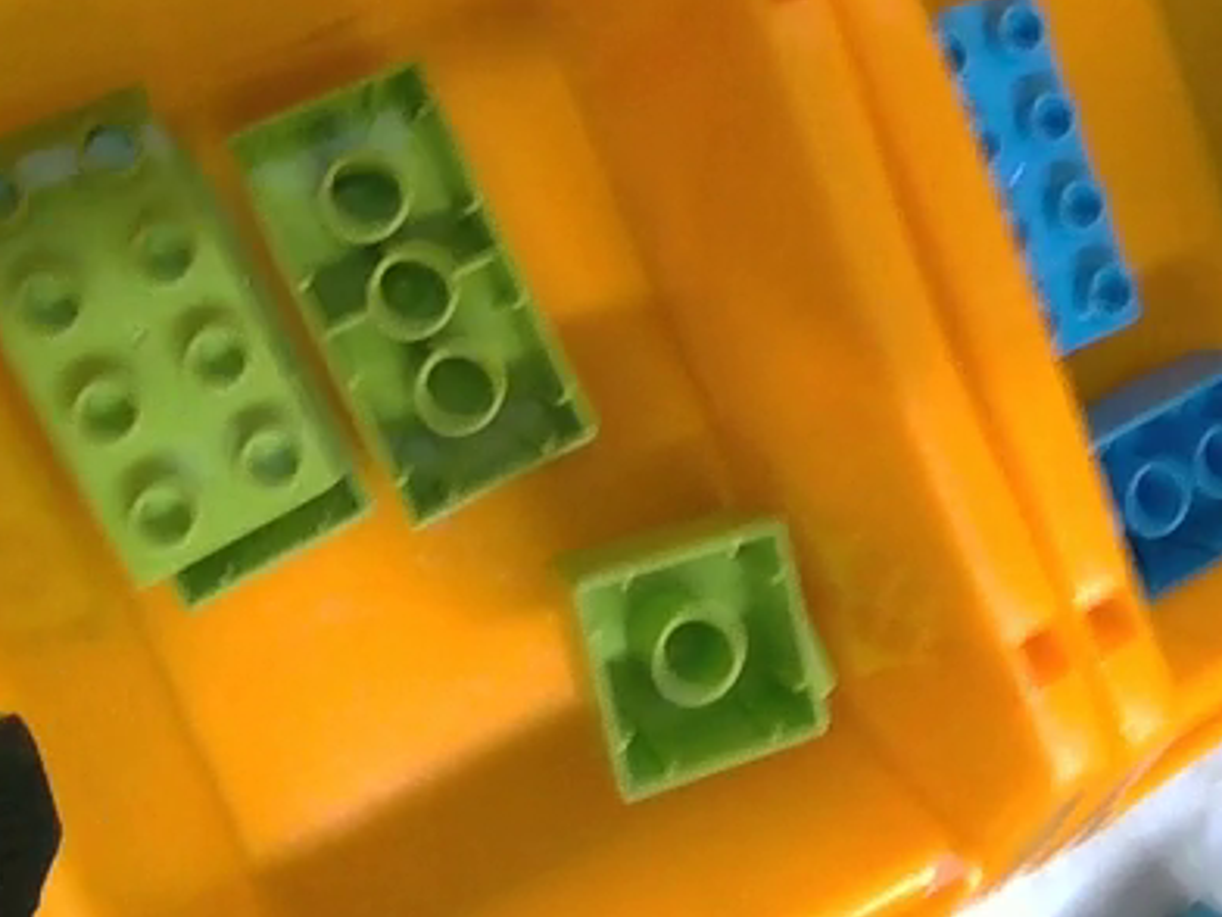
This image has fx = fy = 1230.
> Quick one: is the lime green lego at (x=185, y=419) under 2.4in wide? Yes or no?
yes
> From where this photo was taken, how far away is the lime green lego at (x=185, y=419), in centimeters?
16.8cm
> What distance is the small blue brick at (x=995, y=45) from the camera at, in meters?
0.211m
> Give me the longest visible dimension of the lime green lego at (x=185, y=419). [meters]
0.069m
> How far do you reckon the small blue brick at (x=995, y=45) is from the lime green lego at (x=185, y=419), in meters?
0.145m
